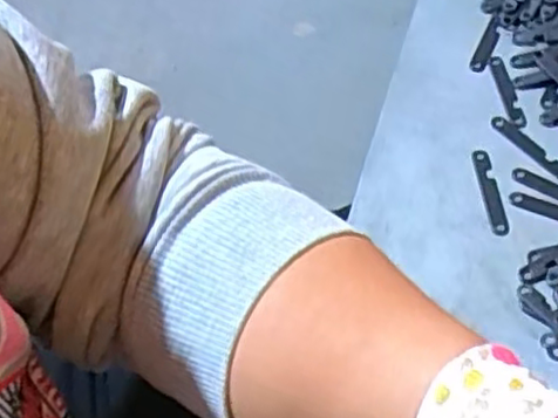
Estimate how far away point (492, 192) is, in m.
0.404
